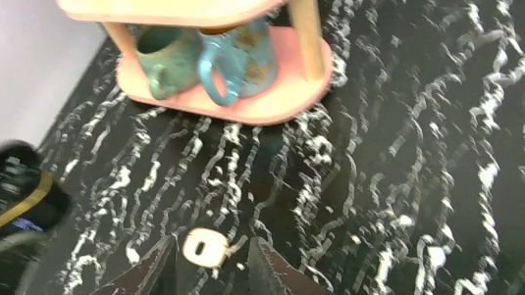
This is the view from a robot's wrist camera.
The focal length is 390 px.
1. Please find the distance between the teal mug near <237, 53> and the gripper's fingertips. [millimeters] Digits only.
387
